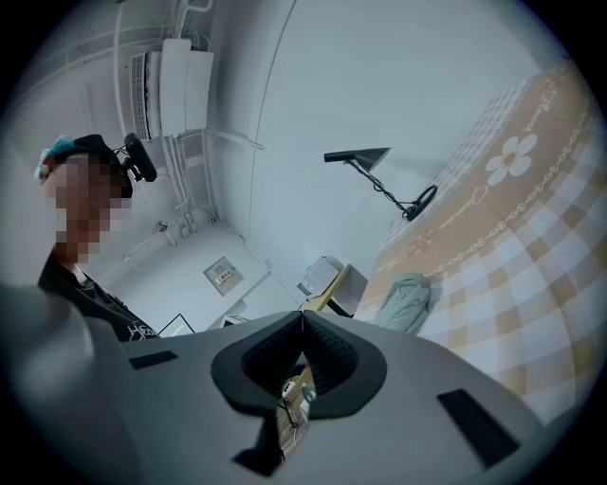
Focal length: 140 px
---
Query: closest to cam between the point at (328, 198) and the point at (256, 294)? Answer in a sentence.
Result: From the camera's viewpoint, the closer of the point at (328, 198) and the point at (256, 294) is the point at (328, 198).
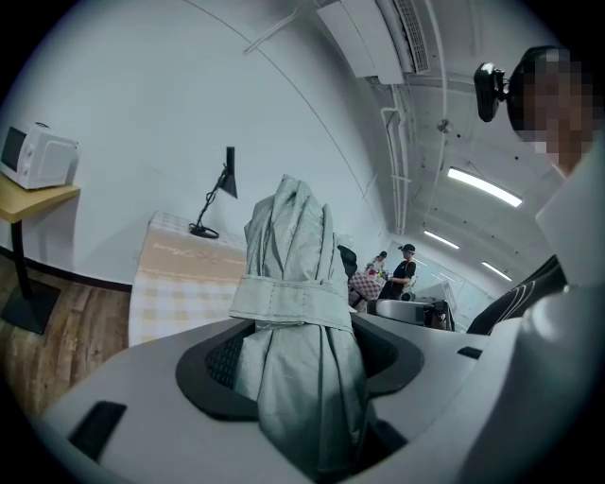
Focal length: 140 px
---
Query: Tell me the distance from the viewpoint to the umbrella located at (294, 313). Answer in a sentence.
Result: Seen from the camera, the umbrella located at (294, 313) lies at a depth of 8 cm.
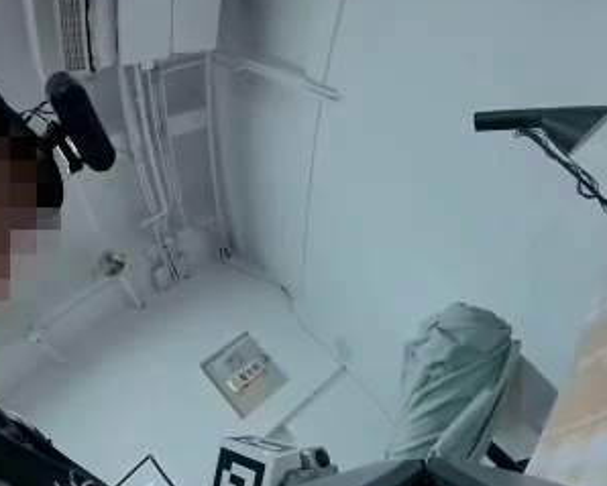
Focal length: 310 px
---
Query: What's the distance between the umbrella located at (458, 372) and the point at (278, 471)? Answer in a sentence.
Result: From the umbrella located at (458, 372) to the point at (278, 471) it is 15 cm.
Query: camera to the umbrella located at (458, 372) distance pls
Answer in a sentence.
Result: The distance from the camera to the umbrella located at (458, 372) is 17 cm.
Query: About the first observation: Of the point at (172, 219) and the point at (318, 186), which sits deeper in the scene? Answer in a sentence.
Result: Given the point at (172, 219) and the point at (318, 186), the farther one from the lens is the point at (172, 219).
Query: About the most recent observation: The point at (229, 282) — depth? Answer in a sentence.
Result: Seen from the camera, the point at (229, 282) lies at a depth of 297 cm.
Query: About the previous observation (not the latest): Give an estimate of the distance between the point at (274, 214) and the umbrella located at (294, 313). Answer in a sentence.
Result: The estimated distance from the umbrella located at (294, 313) to the point at (274, 214) is 7 cm.
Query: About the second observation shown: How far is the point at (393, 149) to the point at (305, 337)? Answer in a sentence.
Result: The point at (393, 149) and the point at (305, 337) are 261 cm apart.
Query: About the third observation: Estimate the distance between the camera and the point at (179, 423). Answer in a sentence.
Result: The camera is separated from the point at (179, 423) by 210 cm.
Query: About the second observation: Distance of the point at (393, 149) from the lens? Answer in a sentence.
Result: Measured from the camera, the point at (393, 149) is 172 cm away.
